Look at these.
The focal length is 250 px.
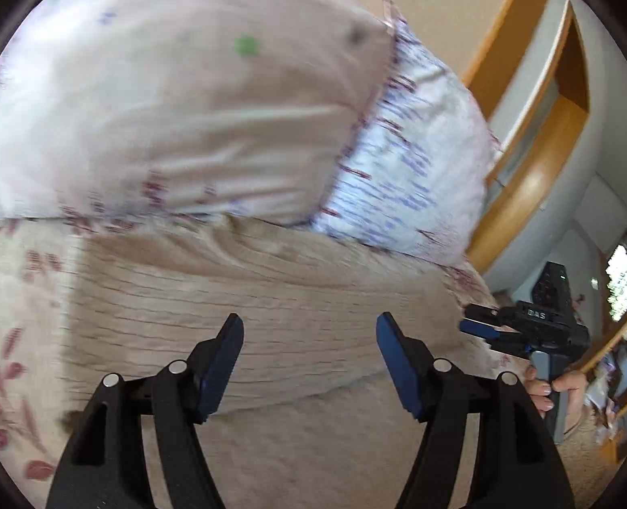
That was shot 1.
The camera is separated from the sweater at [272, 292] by 23.5 cm.
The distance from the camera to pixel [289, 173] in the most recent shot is 26.6 cm.
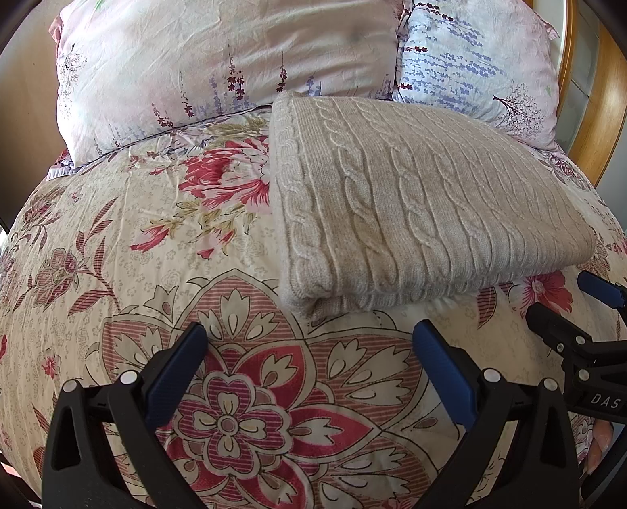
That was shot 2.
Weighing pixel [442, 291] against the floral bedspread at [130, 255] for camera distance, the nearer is pixel [442, 291].
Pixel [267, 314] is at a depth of 11.6 cm.
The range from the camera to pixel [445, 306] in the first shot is 36.4 cm.
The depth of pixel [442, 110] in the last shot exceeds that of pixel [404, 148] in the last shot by 6.1 cm.
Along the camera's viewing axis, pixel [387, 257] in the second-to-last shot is 38.3 cm out.
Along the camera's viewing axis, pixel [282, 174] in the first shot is 26.0 cm out.
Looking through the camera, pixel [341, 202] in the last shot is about 10.8 cm away.
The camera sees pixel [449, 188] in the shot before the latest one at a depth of 37.4 cm.
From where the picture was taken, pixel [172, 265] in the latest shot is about 13.5 cm away.
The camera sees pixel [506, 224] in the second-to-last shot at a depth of 129.7 cm.
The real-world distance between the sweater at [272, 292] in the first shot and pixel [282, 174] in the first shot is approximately 12.7 cm.
